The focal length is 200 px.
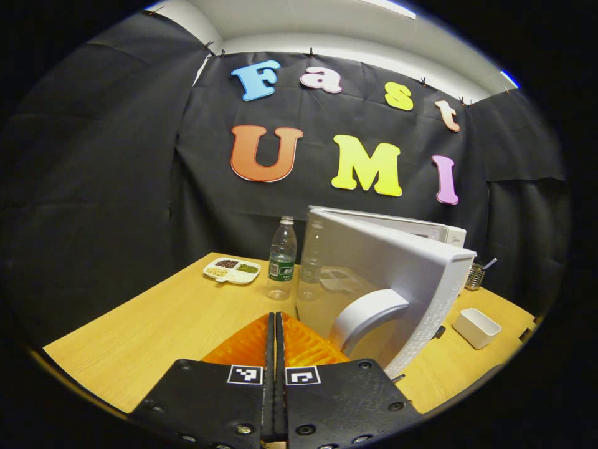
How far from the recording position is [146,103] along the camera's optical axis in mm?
460

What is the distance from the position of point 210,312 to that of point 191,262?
52.1 cm

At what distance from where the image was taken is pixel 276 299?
41.6 centimetres

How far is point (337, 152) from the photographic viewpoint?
0.810 meters

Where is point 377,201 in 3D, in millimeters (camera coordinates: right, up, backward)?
(348, 114, -831)

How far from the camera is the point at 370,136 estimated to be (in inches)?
32.04

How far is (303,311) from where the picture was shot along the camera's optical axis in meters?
0.325

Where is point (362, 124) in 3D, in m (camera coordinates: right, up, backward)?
(0.315, 0.536, -0.806)

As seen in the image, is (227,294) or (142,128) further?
(142,128)

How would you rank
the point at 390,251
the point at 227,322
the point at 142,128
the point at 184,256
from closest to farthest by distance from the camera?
the point at 390,251 → the point at 227,322 → the point at 142,128 → the point at 184,256

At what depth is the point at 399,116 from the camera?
0.804 metres

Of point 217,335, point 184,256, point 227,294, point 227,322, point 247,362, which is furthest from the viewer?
point 184,256

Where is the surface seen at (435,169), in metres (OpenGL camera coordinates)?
(0.704, 0.314, -0.812)

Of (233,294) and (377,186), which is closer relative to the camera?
(233,294)

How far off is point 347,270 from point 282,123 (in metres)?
0.816

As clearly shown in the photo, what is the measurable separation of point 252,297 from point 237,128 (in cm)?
75.9

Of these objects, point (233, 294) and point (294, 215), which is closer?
point (233, 294)

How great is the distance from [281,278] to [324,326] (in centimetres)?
20.6

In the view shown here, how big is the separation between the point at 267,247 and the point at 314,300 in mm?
535

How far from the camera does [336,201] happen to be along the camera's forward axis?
81.9 centimetres

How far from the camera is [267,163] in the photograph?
0.774m

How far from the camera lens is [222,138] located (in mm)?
732

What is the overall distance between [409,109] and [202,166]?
1.121 metres
